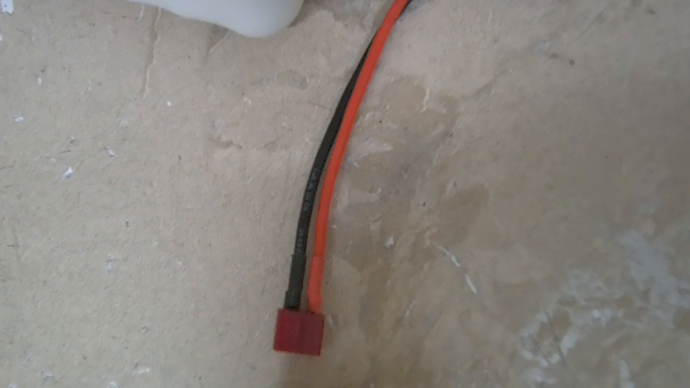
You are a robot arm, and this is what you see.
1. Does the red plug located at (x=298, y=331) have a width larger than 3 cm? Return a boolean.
false
